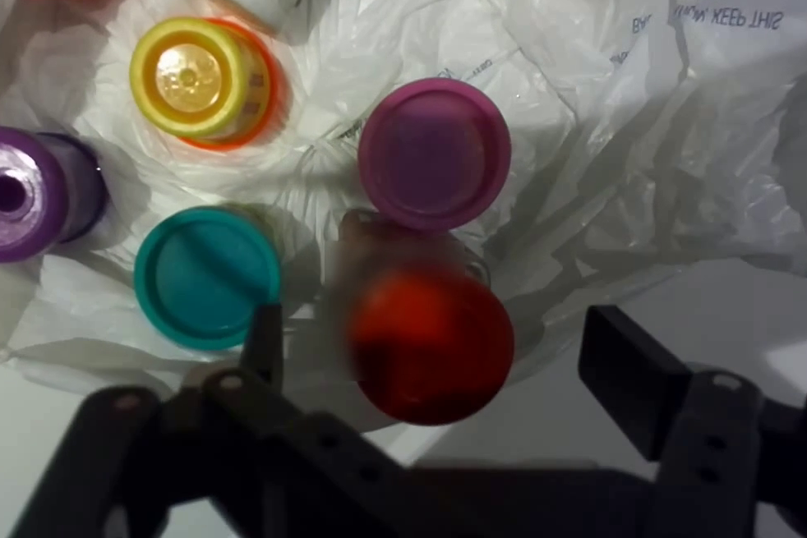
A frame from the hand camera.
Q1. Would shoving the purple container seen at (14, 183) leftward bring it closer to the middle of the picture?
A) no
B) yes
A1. A

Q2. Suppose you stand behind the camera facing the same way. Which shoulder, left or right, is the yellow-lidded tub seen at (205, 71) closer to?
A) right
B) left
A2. B

